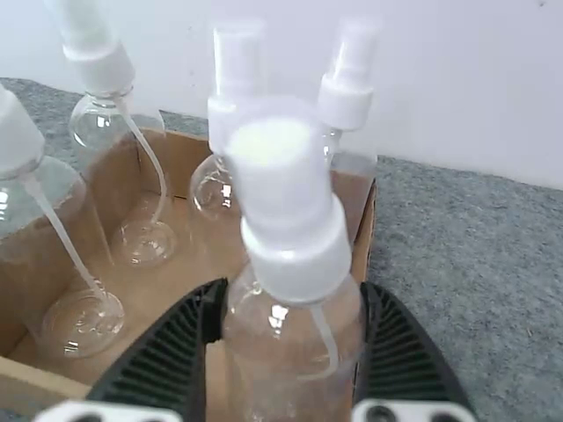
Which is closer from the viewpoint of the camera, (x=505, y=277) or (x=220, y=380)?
(x=220, y=380)

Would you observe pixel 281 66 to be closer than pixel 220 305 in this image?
No

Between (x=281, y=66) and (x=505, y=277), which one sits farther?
(x=281, y=66)

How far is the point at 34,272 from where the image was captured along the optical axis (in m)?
0.19

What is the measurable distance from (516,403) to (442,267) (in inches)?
3.26

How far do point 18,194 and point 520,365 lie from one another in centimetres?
23.9

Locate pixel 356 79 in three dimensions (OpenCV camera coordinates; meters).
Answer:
(0.028, -0.055, 0.166)

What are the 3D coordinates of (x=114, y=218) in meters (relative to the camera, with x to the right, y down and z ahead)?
(-0.107, 0.004, 0.243)

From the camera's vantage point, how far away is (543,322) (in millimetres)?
227

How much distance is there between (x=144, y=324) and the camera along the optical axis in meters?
0.21

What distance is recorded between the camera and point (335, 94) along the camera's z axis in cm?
17.1

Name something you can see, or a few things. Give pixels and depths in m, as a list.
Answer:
- wall [457,79]: 0.306 m

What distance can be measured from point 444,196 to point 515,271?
0.241ft

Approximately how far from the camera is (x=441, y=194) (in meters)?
0.30

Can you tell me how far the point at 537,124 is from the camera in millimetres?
316

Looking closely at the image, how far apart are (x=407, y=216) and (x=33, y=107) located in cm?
33.7

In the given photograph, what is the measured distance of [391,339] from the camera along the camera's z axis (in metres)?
0.10

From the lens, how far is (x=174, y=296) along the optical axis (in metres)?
0.22
